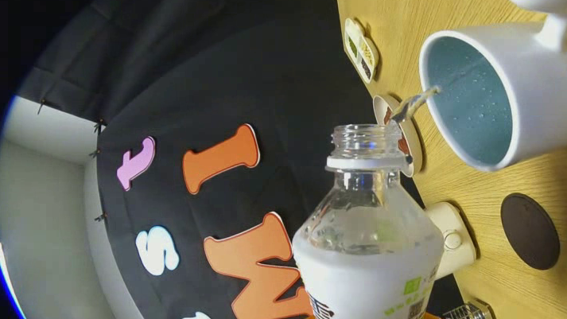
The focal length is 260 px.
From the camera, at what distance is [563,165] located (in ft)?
0.361

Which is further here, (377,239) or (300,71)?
(300,71)

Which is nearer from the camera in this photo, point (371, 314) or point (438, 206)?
point (371, 314)

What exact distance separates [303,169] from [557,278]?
58.4 cm

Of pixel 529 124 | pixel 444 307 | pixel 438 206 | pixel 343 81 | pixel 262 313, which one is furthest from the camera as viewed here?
pixel 343 81

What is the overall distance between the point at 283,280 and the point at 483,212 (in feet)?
1.648

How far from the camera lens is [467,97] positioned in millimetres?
114

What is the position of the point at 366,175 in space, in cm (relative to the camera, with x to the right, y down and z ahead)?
(2.9, 0.6, 8.7)

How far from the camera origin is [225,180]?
733 mm

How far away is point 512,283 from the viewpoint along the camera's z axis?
0.700ft

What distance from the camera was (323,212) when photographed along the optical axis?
3.67 inches

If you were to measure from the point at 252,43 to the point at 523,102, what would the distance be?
95.1cm

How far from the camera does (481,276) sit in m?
0.307

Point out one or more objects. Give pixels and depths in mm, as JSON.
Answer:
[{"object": "bottle", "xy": [368, 270], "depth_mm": 68}, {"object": "cup", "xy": [539, 83], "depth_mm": 58}]

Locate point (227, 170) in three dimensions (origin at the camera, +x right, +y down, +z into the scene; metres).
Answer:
(-0.164, 0.030, 0.741)

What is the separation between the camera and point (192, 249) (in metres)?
0.727

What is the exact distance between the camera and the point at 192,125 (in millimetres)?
850
